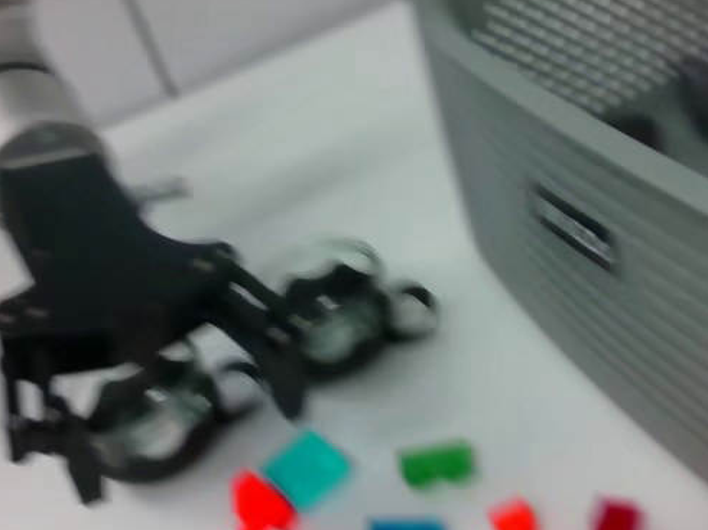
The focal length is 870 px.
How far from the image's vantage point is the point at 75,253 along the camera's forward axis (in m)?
0.351

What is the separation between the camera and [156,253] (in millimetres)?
354

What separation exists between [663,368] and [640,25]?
0.831ft

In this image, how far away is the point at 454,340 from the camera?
1.504 feet

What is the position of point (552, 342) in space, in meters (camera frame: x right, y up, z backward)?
(0.099, -0.039, -0.437)

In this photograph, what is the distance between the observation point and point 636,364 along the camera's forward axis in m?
0.349

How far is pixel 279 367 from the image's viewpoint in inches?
14.07

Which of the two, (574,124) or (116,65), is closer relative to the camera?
(574,124)

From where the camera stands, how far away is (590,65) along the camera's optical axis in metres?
0.507

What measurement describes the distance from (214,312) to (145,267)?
0.108 ft

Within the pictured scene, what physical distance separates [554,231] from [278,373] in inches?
5.13

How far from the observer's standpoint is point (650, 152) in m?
0.269

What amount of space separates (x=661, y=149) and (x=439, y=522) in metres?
0.260

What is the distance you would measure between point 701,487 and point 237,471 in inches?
8.39

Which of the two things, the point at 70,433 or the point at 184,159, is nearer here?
the point at 70,433

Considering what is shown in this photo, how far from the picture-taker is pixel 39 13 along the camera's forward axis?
2.422ft

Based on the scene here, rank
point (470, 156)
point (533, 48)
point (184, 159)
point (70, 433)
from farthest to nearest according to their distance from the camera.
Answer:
point (184, 159) > point (533, 48) > point (470, 156) > point (70, 433)

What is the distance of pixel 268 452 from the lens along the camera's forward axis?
43.7cm

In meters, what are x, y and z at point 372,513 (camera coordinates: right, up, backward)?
(0.008, -0.111, -0.389)

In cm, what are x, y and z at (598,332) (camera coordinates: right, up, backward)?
(10.3, -2.9, -37.1)

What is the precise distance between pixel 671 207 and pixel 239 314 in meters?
0.170

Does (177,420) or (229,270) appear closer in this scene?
(229,270)

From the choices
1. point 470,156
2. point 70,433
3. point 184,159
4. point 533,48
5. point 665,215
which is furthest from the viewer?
point 184,159
